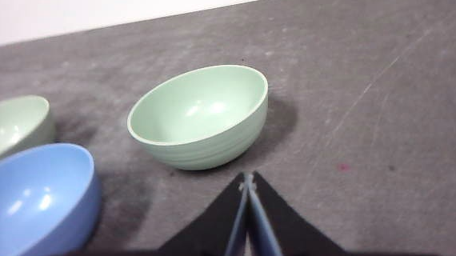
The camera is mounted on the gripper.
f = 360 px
Operator: How much lateral travel brings the tool tip in line with the blue bowl near (34, 207)? Measure in centimeters.
Robot: I'd say 19.8 cm left.
Operator: how much up/down does the arm need to go, in the gripper frame, to face the blue bowl near (34, 207) straight on
Measure in centimeters.
Robot: Roughly 13.1 cm down.
Operator: How deep is the blue bowl near (34, 207) relative to the fingertips, in the gripper's pointing direction? Measure in centimeters.
Robot: Looks like 16.5 cm.
